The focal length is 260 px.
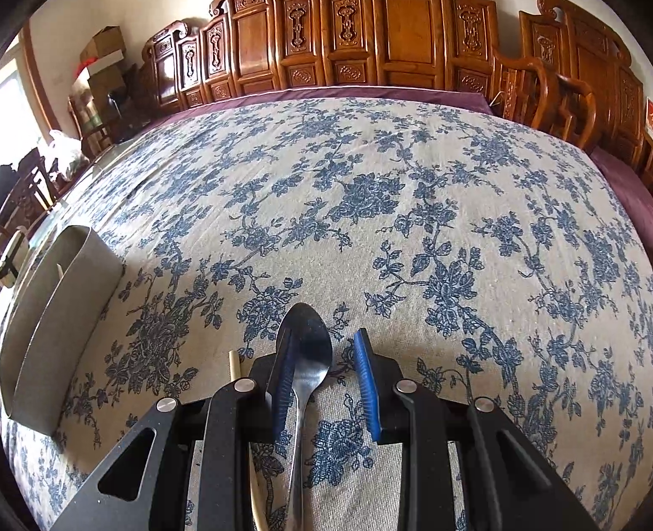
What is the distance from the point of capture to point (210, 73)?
1.001 m

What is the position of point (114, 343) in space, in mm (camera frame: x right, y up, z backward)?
(-165, -59, -145)

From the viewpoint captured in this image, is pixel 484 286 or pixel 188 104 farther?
pixel 188 104

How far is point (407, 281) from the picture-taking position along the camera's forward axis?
0.486 feet

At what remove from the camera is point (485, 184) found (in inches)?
7.78

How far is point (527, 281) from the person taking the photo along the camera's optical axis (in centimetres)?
13.3

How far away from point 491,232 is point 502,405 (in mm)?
121

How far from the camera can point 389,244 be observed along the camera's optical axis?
6.56 inches

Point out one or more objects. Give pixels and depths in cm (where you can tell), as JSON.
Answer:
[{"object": "tray", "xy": [53, 317]}, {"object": "metal spoon", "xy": [303, 343], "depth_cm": 11.8}]

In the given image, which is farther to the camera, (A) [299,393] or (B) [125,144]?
(B) [125,144]

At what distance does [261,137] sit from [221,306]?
257 millimetres

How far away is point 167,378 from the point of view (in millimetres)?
126

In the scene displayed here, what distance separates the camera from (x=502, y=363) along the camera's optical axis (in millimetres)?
107

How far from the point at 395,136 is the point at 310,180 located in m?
0.127

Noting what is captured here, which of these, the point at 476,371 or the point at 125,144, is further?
the point at 125,144

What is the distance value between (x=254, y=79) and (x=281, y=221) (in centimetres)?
119.4

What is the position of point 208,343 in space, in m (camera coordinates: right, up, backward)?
(-0.070, -0.046, -0.139)

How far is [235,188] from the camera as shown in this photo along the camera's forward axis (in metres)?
0.239
